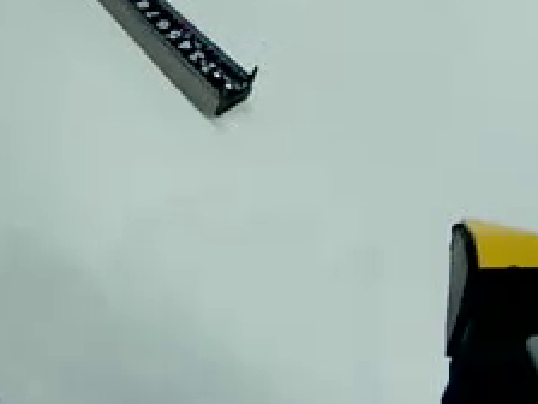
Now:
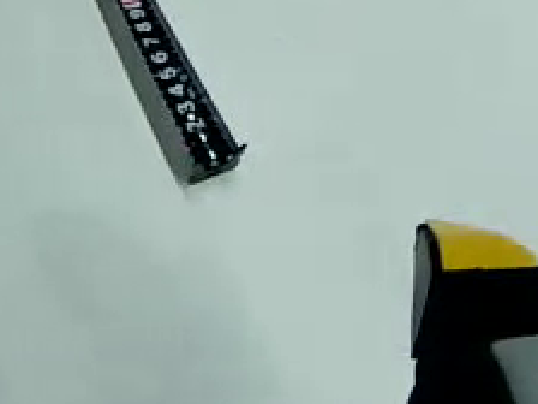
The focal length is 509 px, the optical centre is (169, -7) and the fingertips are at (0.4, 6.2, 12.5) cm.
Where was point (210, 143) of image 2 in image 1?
[223, 75]
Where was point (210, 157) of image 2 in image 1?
[226, 87]
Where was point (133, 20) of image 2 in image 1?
[132, 1]
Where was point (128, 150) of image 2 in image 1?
[151, 107]
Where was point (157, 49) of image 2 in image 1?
[159, 18]
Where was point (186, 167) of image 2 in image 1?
[209, 102]
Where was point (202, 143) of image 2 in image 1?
[218, 78]
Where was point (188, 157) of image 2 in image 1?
[210, 93]
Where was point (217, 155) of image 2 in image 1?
[231, 83]
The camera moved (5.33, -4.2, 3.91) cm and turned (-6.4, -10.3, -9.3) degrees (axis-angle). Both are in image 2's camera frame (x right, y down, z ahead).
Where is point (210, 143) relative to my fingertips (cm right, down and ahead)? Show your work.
Match in image 1: (223, 75)
Lens distortion: small
Without the rotation = (223, 75) rotated by (6.4, 10.3, 9.3) degrees = (307, 35)
Disparity in y = 35 - 143 = -108 px
Pixels from centre = 35 - (-7) = 42 px
Depth = (focal length * move down - pixels from centre * move ahead) / disparity = (509 * (-4.2) - 42 * 3.91) / (-108) = (-2137.8 - 164.22) / (-108) = -2302.02 / (-108) = 21.3 cm
Right of the camera = (x - centre x) * depth / focal length = (210 - 169) * 21.3 / 509 = 1.7 cm
Down from the camera = (y - centre y) * depth / focal length = (143 - (-7)) * 21.3 / 509 = 6.3 cm
Offset = (right, down, depth) - fingertips = (1.7, 6.3, 21.3) - (0.4, 6.2, 12.5) = (1.3, 0.1, 8.8) cm
Between the fingers? no
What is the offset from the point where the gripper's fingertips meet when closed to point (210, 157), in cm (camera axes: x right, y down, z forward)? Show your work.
Match in image 1: (226, 87)
Lens distortion: small
Without the rotation = (226, 87) rotated by (6.4, 10.3, 9.3) degrees = (308, 47)
Disparity in y = 47 - 157 = -110 px
Pixels from centre = 47 - (-7) = 54 px
Depth = (focal length * move down - pixels from centre * move ahead) / disparity = (509 * (-4.2) - 54 * 3.91) / (-110) = (-2137.8 - 211.14) / (-110) = -2348.94 / (-110) = 21.4 cm
Right of the camera ≈ 1.8 cm
Down from the camera ≈ 7.2 cm
Offset = (right, down, depth) - fingertips = (1.8, 7.2, 21.4) - (0.4, 6.2, 12.5) = (1.4, 1.0, 8.9) cm
Between the fingers? no
